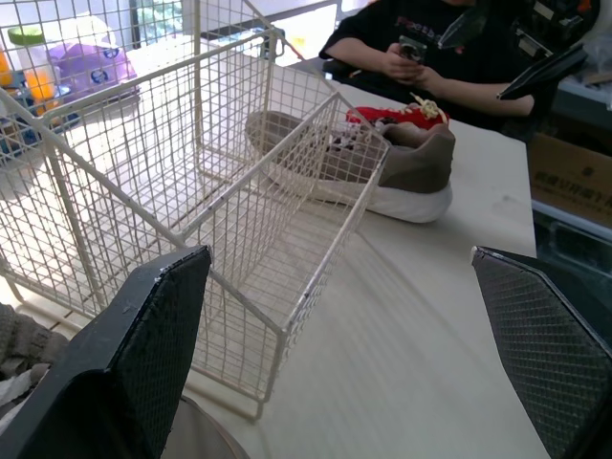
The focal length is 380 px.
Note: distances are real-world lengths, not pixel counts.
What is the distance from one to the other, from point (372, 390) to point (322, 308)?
8.3 centimetres

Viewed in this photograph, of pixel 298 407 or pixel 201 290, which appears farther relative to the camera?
pixel 298 407

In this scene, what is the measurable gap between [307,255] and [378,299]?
83mm

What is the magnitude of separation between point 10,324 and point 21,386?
0.128ft

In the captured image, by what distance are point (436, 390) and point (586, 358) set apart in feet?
0.865

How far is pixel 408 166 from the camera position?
1.395 ft

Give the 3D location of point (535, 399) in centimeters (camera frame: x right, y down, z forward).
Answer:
(4.5, 3.4, 7.4)

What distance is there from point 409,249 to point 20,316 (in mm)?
348

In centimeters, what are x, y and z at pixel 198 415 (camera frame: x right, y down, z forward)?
(-6.2, 10.5, 21.0)

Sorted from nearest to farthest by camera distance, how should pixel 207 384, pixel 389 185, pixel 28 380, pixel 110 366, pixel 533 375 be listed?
1. pixel 110 366
2. pixel 533 375
3. pixel 28 380
4. pixel 207 384
5. pixel 389 185

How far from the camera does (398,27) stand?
3.833ft

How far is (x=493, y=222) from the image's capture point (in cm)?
49.1

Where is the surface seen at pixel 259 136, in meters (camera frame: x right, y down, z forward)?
(-0.056, -0.105, 0.433)

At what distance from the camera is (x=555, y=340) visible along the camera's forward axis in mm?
68

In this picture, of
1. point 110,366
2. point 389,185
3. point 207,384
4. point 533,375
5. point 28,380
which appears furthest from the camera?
point 389,185

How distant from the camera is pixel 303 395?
0.273 metres

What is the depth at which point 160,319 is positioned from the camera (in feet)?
0.224

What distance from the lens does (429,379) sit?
11.91 inches

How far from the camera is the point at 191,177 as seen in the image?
0.445 meters

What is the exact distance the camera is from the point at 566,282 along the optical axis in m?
0.071

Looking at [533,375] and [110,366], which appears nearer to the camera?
[110,366]

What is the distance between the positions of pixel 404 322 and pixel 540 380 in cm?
28.0
